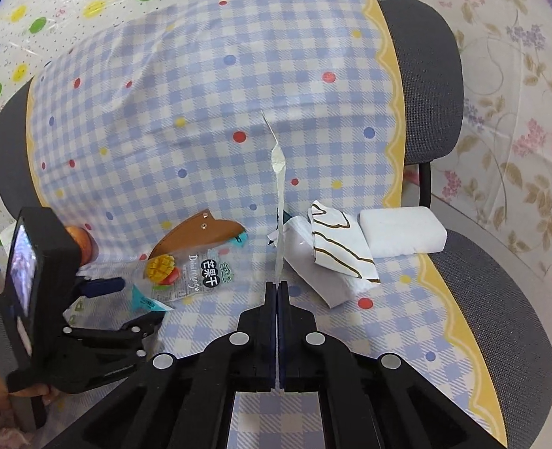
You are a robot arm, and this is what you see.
Query: Along the viewing direction, how far away is the surface at x=268, y=370? (Unit: cm)
Result: 6.7
Query: Distance of the surface at x=376, y=108 from the lens? (Unit: cm)
Result: 25.6
Query: From the surface at x=193, y=244, how far is the surface at x=410, y=259? (Unit: cm)
Result: 26.8
Query: What's the distance from my viewpoint to the surface at x=117, y=210? (Unit: cm)
Result: 29.0
Query: Could you estimate how far the surface at x=410, y=259 is from the camera? (Unit: cm)
Result: 25.1
Query: depth from camera for the surface at x=171, y=148
(Unit: cm)
Result: 27.3
